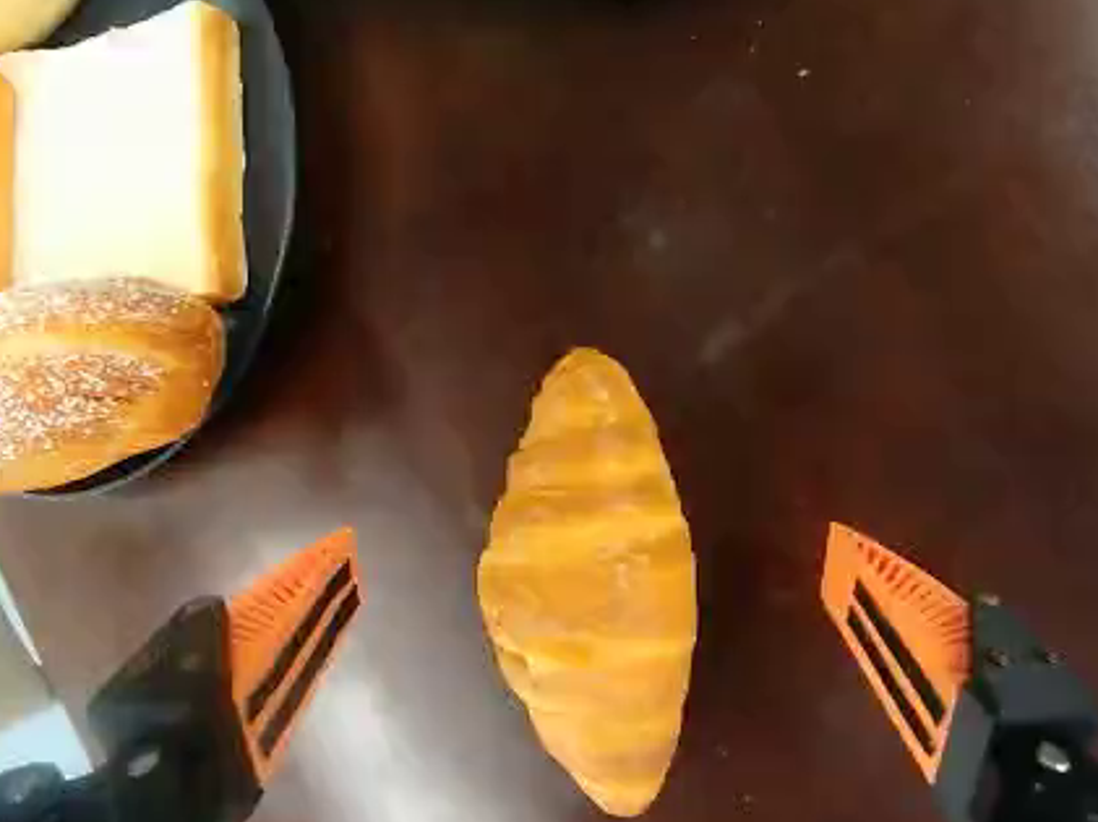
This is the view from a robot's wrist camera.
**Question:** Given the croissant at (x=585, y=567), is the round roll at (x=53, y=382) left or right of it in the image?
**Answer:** left

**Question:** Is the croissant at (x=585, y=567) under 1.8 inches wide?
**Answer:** no

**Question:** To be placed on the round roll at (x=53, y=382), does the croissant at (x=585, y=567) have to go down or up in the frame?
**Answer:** up

